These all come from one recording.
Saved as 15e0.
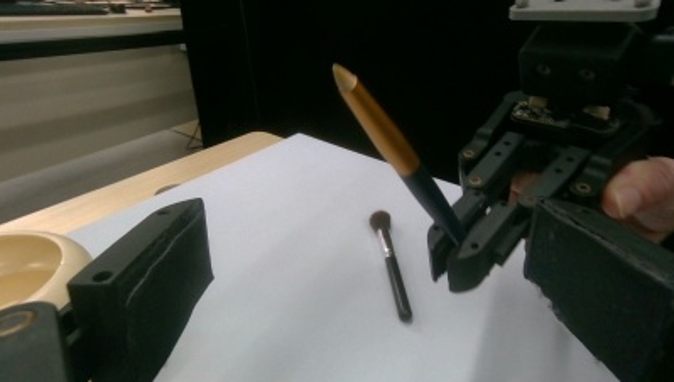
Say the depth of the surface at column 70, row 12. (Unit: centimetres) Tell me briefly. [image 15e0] I'd say 132.5 centimetres.
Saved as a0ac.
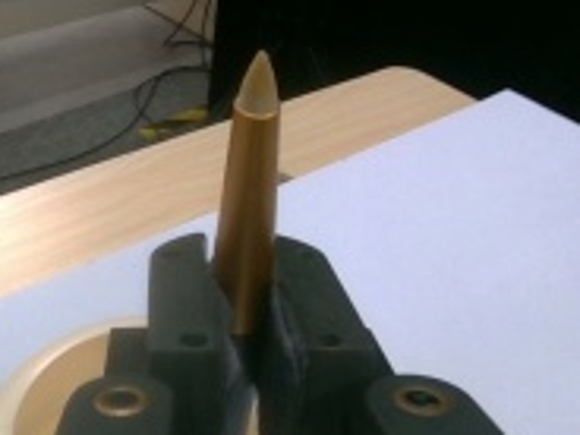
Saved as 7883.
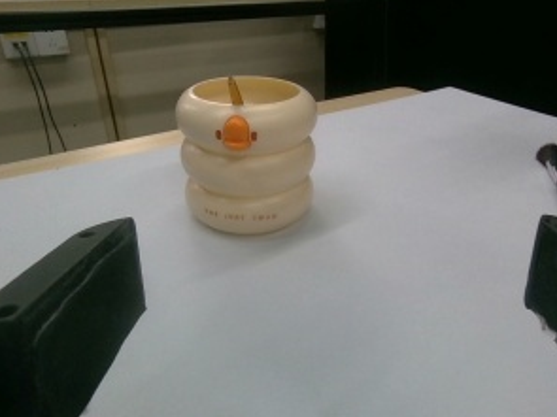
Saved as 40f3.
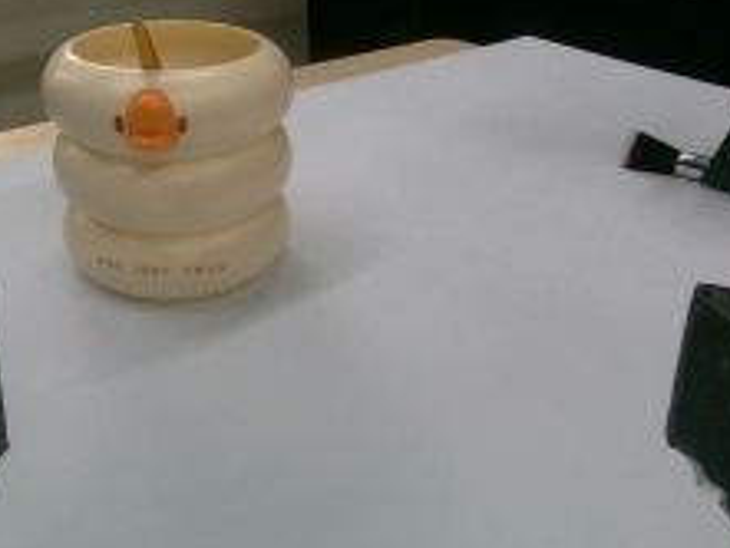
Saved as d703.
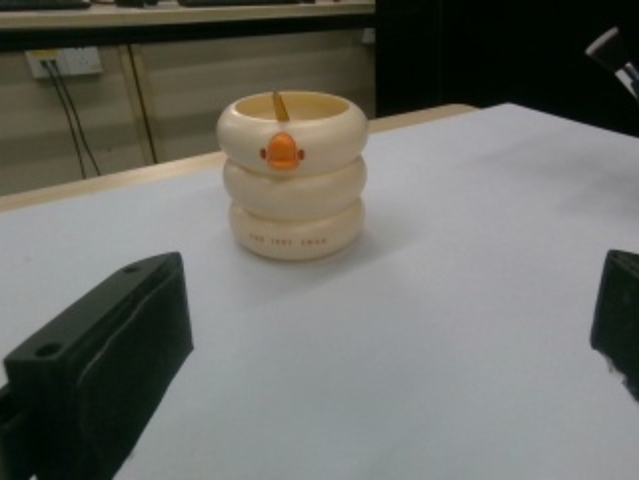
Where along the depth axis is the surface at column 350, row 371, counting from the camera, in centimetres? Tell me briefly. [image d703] I'd estimate 22.4 centimetres.
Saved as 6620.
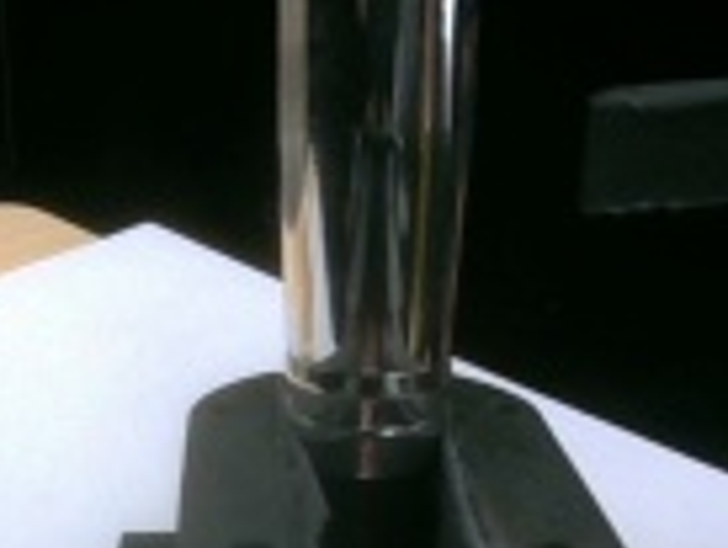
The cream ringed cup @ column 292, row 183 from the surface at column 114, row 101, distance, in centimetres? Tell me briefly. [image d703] Just about 130.7 centimetres.
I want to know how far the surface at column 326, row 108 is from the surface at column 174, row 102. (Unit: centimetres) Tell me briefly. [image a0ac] Just about 138.3 centimetres.
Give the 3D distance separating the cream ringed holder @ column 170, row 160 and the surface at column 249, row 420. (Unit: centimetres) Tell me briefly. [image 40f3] Estimated: 10.1 centimetres.
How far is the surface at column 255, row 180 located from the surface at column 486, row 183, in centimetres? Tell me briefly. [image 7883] Somewhere around 23.8 centimetres.
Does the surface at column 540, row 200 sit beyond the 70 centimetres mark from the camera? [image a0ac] No.
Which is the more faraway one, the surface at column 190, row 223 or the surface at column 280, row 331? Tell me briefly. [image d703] The surface at column 190, row 223 lies farther out.
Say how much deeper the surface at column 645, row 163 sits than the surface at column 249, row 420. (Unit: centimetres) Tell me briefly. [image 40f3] About 20.5 centimetres further away.
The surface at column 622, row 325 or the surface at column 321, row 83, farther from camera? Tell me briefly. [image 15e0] The surface at column 321, row 83, by depth.
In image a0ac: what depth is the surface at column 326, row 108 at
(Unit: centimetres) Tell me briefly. I'd say 57.5 centimetres.
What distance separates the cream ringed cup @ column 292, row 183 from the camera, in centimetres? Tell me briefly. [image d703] I'd say 27.4 centimetres.
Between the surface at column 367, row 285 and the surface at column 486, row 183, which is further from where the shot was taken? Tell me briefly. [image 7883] The surface at column 486, row 183 sits farther back.
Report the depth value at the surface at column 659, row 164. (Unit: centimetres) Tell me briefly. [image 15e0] Roughly 17.5 centimetres.
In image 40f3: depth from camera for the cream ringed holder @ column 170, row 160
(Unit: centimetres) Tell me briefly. Somewhere near 26.3 centimetres.
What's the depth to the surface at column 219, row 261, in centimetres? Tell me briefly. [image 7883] Somewhere near 28.6 centimetres.
